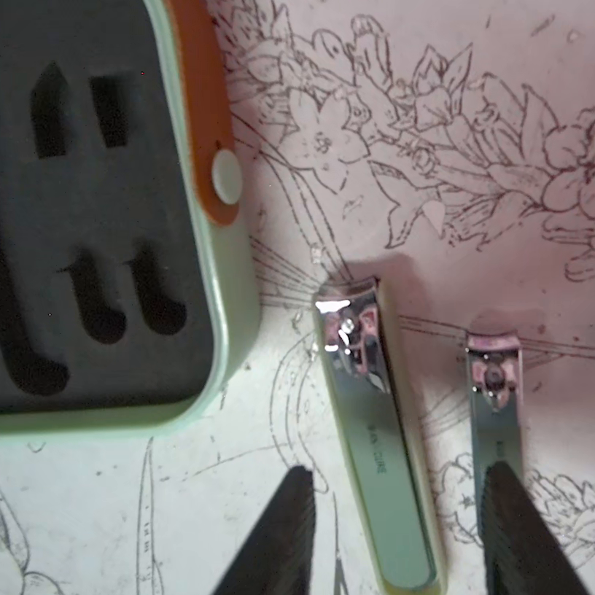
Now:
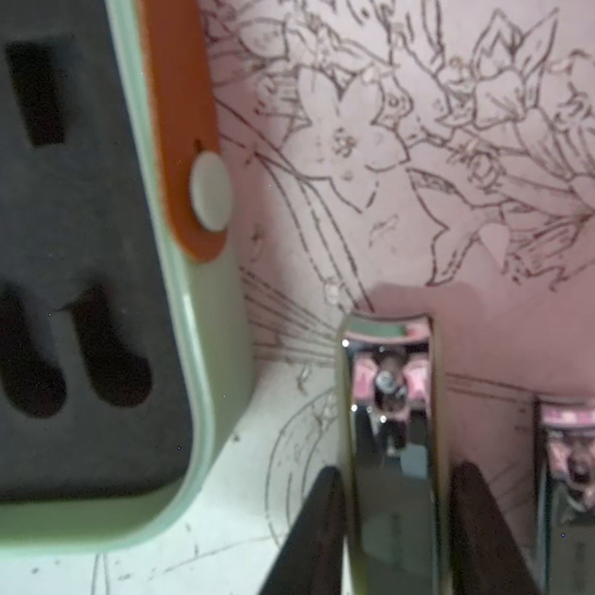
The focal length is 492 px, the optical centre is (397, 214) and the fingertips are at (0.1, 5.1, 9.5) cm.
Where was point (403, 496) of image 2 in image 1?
[374, 412]
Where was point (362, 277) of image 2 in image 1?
[338, 242]
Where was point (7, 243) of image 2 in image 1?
[85, 218]
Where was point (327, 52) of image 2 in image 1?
[309, 78]
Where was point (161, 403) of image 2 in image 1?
[192, 331]
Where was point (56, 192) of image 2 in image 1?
[120, 180]
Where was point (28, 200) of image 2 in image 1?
[100, 186]
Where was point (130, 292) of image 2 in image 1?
[171, 252]
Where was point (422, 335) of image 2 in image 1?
[372, 290]
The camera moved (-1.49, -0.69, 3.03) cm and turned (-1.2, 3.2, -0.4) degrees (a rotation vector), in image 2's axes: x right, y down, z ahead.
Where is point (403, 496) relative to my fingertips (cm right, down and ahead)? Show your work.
Match in image 1: (374, 412)
Lens distortion: small
With the camera's turn undone = (374, 412) rotated by (1.2, -3.2, 0.4) degrees = (345, 401)
Parallax in y = 401 - 496 = -95 px
Pixels from centre = 401 - 214 = 187 px
Depth = (focal length * move down - pixels from centre * move ahead) / parallax = (492 * (-0.69) - 187 * 3.03) / (-95) = (-339.48 - 566.61) / (-95) = -906.09 / (-95) = 9.5 cm
Right of the camera ~ 0.1 cm
Down from the camera ~ 5.1 cm
From the fingertips = (right, down, depth) - fingertips = (0.1, 5.1, 9.5) - (0.1, 5.1, 9.5) = (0.0, 0.0, 0.0) cm
Between the fingers? yes
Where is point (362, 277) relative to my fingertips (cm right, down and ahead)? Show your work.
Match in image 1: (338, 242)
Lens distortion: small
With the camera's turn undone = (338, 242) rotated by (1.2, -3.2, 0.4) degrees = (310, 231)
Parallax in x = 310 - 362 = -52 px
Pixels from centre = 310 - 397 = -87 px
Depth = (focal length * move right - pixels from centre * move ahead) / parallax = (492 * (-1.49) - (-87) * 3.03) / (-52) = (-733.08 - (-263.61)) / (-52) = -469.47 / (-52) = 9.0 cm
Right of the camera = (x - centre x) * depth / focal length = (362 - 397) * 9.0 / 492 = -0.6 cm
Down from the camera = (y - centre y) * depth / focal length = (277 - 214) * 9.0 / 492 = 1.2 cm
From the fingertips = (right, down, depth) - fingertips = (-0.6, 1.2, 9.0) - (0.1, 5.1, 9.5) = (-0.7, -3.9, -0.5) cm
Between the fingers? no
